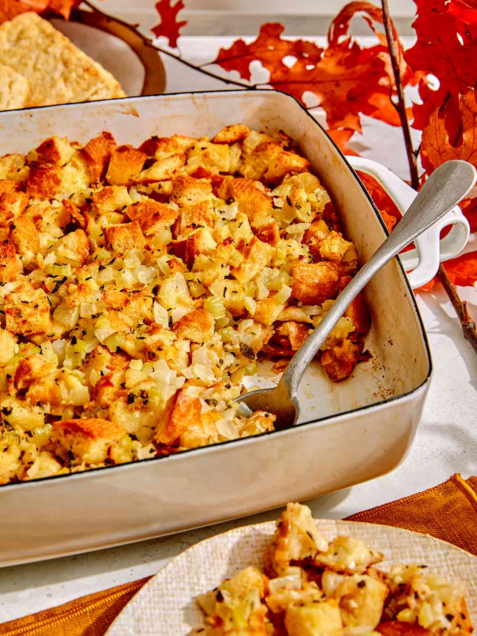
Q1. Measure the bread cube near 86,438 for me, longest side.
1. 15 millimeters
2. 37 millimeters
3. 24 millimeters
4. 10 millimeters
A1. 2.

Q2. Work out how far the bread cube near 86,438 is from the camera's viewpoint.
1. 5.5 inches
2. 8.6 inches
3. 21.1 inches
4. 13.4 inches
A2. 3.

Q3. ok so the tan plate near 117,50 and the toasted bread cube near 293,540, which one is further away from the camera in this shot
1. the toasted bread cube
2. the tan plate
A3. 2.

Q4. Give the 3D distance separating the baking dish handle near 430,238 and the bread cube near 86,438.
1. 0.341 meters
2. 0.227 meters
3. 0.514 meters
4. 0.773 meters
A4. 2.

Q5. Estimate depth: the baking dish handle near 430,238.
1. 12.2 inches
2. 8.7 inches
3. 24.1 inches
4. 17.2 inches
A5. 3.

